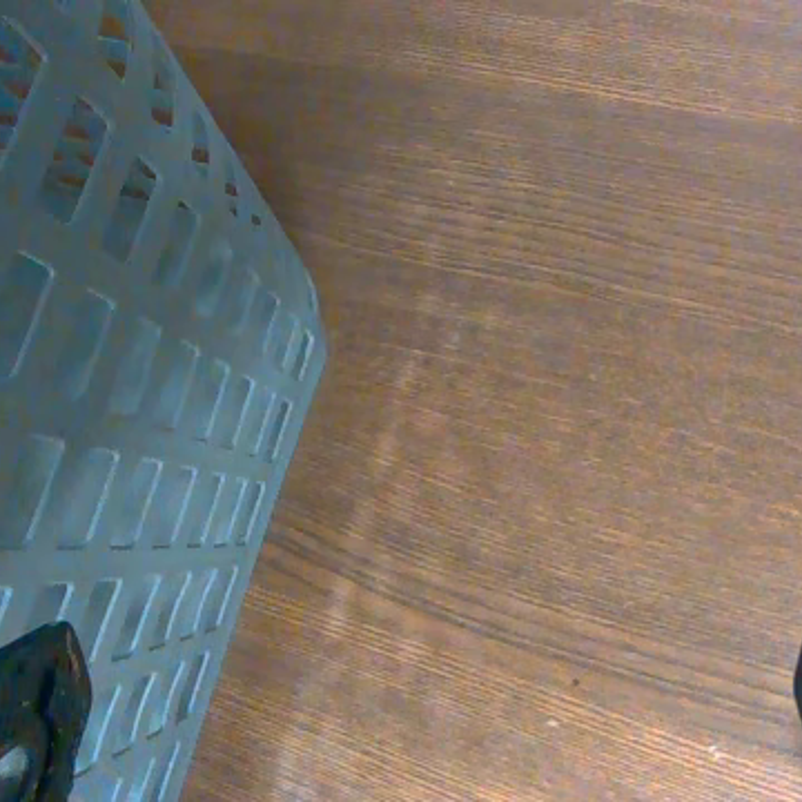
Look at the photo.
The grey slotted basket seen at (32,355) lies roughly 0.122 m from the fingertips.
